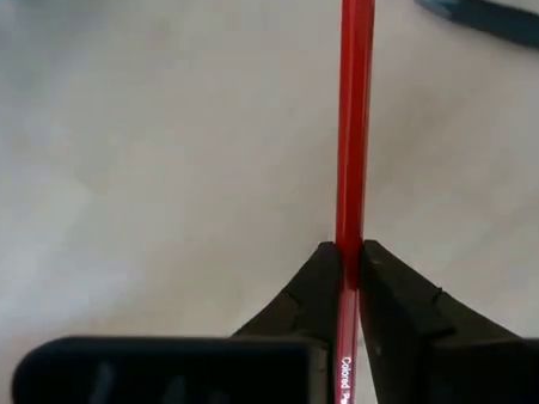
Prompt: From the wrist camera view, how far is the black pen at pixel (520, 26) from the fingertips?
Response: Distance is 11.0 cm.

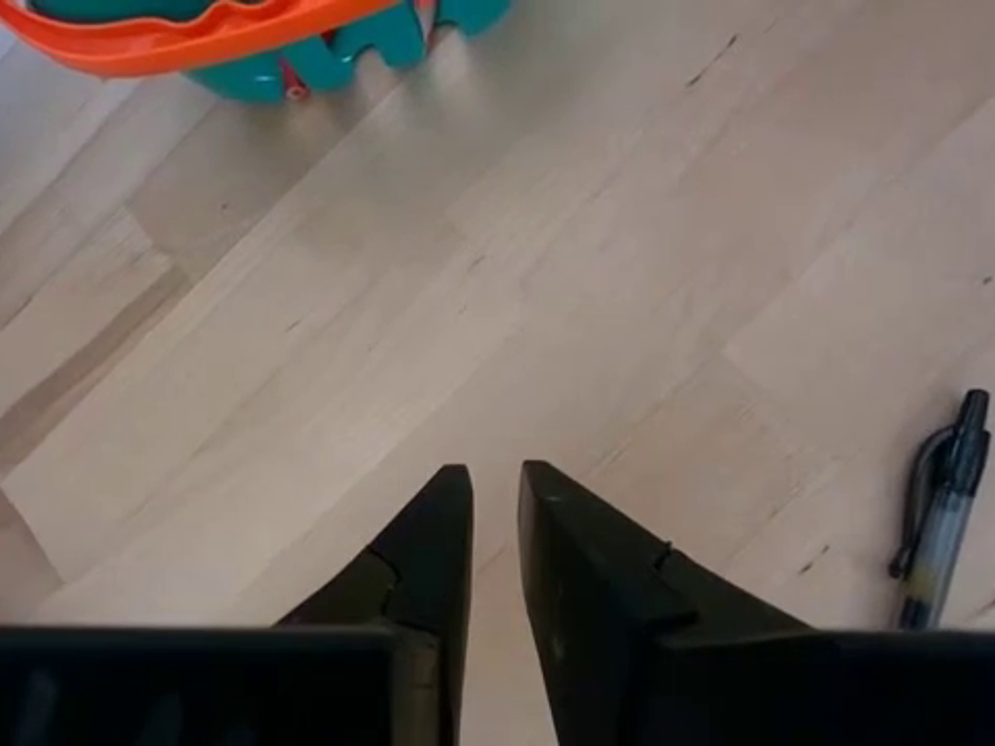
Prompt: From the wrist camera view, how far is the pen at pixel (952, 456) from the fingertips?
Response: Distance is 15.1 cm.

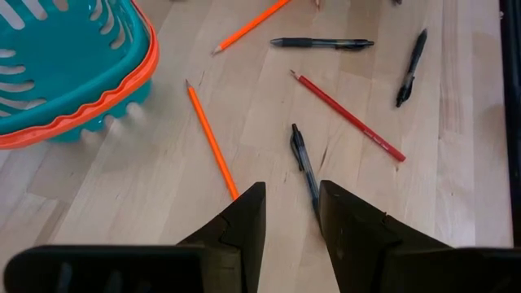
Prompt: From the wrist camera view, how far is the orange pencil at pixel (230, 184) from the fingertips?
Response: Distance is 17.7 cm.

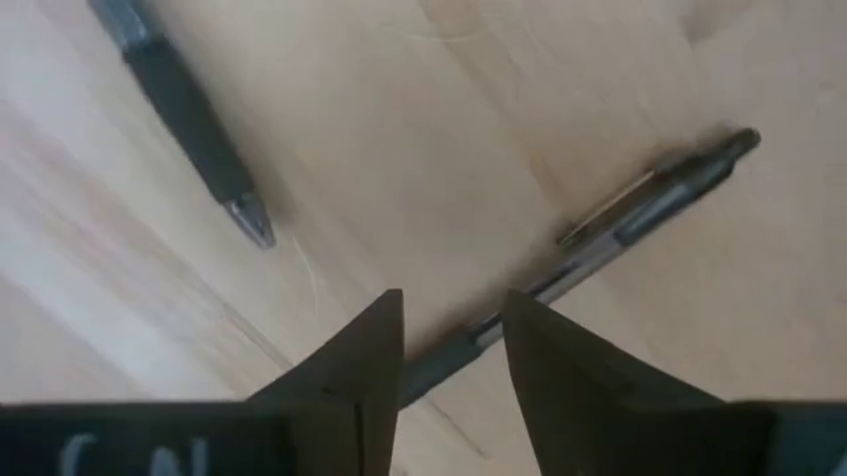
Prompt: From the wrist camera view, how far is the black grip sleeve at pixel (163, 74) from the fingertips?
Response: Distance is 9.4 cm.

